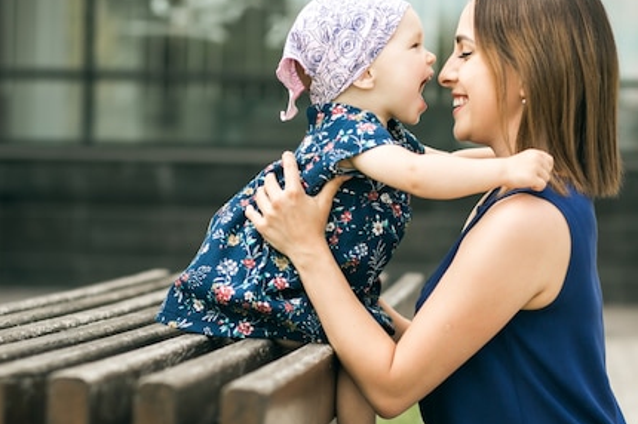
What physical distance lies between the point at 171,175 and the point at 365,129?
834 cm

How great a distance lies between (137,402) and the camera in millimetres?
1954

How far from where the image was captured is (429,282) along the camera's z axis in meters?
2.73

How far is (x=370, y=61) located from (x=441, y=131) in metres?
8.31

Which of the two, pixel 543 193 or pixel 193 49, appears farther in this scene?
pixel 193 49

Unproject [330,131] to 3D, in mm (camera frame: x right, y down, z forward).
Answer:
(24, -174, 2683)

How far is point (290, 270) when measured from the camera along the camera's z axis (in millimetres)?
2597

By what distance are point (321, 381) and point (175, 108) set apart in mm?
9324

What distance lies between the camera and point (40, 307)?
11.0ft

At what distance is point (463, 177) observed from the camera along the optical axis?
2.48 m

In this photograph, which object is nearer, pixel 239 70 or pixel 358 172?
pixel 358 172

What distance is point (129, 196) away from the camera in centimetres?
1088

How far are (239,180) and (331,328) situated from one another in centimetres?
831

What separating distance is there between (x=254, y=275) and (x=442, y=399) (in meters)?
0.47

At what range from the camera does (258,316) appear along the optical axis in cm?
270

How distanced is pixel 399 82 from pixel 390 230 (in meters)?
0.34

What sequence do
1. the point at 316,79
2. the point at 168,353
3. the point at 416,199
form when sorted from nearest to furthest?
the point at 168,353
the point at 316,79
the point at 416,199

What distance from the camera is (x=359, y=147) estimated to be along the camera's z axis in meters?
2.59

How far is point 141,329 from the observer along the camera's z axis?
110 inches

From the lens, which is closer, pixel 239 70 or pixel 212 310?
pixel 212 310

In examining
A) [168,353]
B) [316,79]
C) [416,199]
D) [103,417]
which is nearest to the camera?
[103,417]

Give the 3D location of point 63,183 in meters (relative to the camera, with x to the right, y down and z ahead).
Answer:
(-2.25, -0.25, 10.96)

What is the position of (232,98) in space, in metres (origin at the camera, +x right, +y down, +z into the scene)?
(-0.80, -1.05, 11.52)
